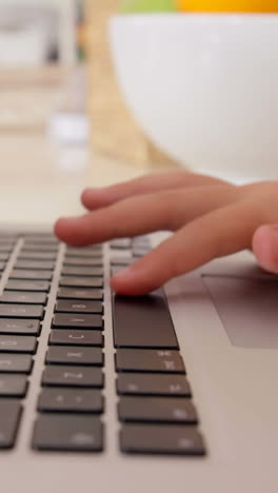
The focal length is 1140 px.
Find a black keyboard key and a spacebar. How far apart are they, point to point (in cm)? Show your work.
Black keyboard key: pixel (161, 439), depth ~ 23.4 cm
Spacebar: pixel (143, 322), depth ~ 31.7 cm
Gap in the image plane ~ 1.9 cm
Depth gap = 31.7 - 23.4 = 8.3 cm
Total distance = sqrt(gap in the image plane**2 + depth gap**2) = sqrt(1.9**2 + 8.3**2) = 8.5 cm
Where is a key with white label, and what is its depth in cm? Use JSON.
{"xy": [157, 410], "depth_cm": 24.6}
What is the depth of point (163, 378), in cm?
26.7
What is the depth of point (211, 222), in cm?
36.4
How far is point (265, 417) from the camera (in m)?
0.253
